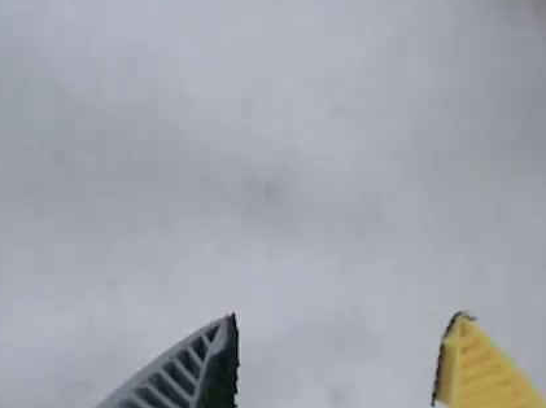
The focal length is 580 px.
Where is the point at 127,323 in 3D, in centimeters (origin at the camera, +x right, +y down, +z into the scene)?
(-4.5, 3.7, 17.9)

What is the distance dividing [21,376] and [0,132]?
0.245 feet

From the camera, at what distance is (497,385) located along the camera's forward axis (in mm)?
102

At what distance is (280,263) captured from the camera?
175 mm

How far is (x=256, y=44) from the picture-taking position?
17.0cm

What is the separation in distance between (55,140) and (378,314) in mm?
109

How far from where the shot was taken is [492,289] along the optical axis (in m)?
0.173

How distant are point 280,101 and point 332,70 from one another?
0.056 feet

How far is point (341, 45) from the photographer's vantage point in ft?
0.553

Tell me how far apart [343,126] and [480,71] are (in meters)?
0.041

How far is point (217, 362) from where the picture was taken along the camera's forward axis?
0.359 feet

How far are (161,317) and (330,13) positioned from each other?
0.334ft

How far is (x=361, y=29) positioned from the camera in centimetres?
16.8

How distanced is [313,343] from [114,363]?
6.2cm

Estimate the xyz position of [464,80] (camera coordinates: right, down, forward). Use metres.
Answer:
(0.054, -0.035, 0.168)

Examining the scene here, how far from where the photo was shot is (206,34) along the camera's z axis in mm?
170

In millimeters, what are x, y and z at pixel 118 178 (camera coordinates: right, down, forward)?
(-46, -8, 175)

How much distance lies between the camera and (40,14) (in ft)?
0.564
